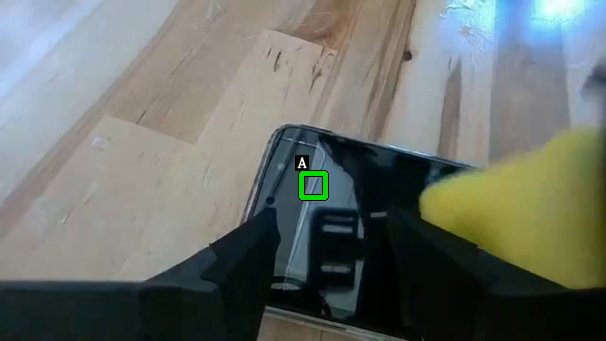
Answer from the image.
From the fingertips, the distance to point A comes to 17 millimeters.
